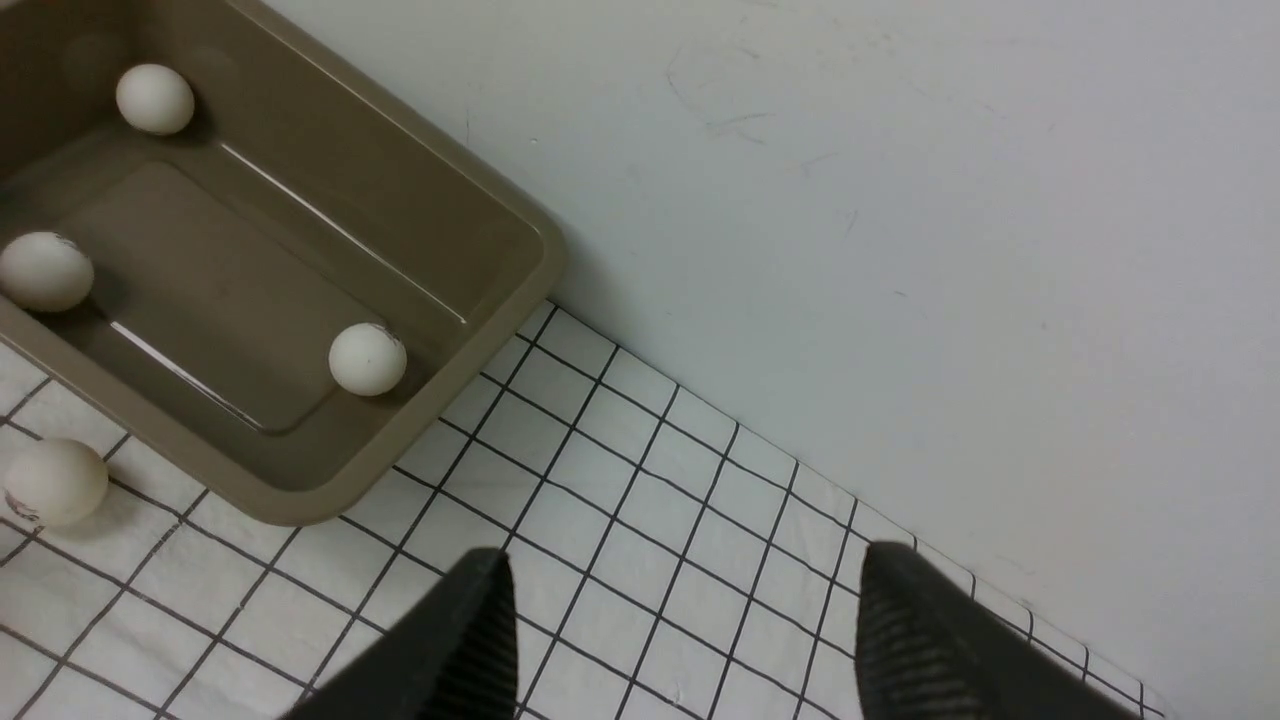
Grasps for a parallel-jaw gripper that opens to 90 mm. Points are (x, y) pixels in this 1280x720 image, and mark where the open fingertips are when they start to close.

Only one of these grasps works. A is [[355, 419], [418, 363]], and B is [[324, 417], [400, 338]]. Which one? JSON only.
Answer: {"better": "B", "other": "blocked"}

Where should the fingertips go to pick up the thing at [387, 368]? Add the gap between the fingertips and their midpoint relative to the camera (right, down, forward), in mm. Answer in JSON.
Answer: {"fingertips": [[323, 428], [406, 332]], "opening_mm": 77, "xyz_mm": [-163, 1, 506]}

